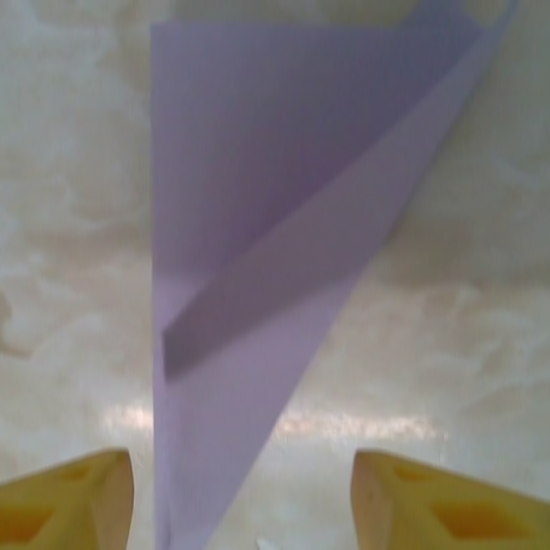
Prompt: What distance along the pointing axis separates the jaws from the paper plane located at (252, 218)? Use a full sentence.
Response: Measured along the approach axis, the fingertips are short of the paper plane located at (252, 218) by 2.5 inches.

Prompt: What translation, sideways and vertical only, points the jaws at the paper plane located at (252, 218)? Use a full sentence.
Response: In the plane at right angles to the fingers, the tool must move to align with the paper plane located at (252, 218) by 0.1 inches right and 1.3 inches up.

